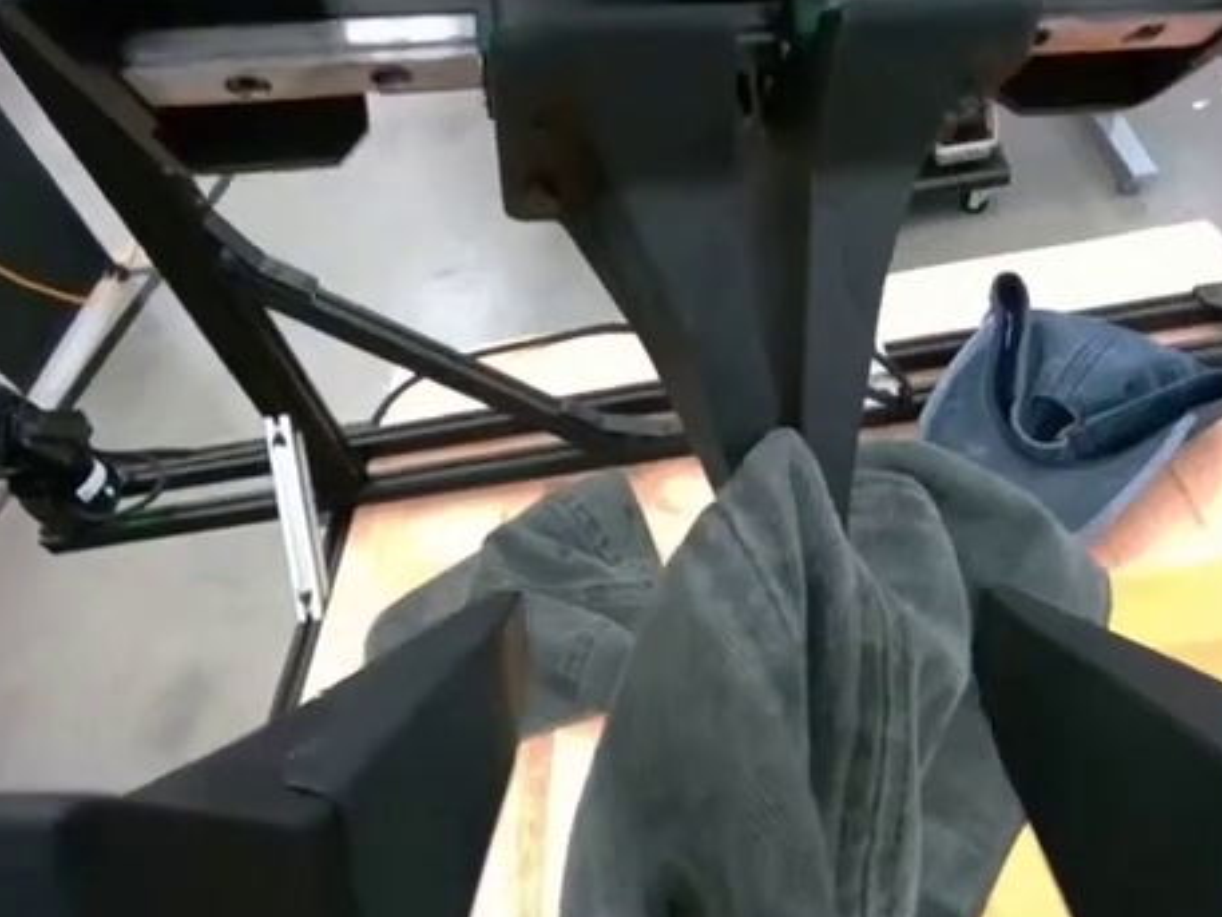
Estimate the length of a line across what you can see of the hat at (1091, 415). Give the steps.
Actual size: about 14.7 cm
Endpoints: (967, 346), (1170, 460)
Size in the image = sqrt((1170 - 967)^2 + (460 - 346)^2) = 233 px
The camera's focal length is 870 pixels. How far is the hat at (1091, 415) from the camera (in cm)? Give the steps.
Distance from the camera = focal length * actual size / size in the image = 870 * 14.7 / 233 = 54.9 cm
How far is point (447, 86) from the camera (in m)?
0.136
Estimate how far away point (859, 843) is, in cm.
10.2
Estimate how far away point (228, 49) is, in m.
0.119
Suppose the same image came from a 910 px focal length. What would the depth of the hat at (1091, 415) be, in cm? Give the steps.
Distance from the camera = focal length * actual size / size in the image = 910 * 14.7 / 233 = 57.4 cm
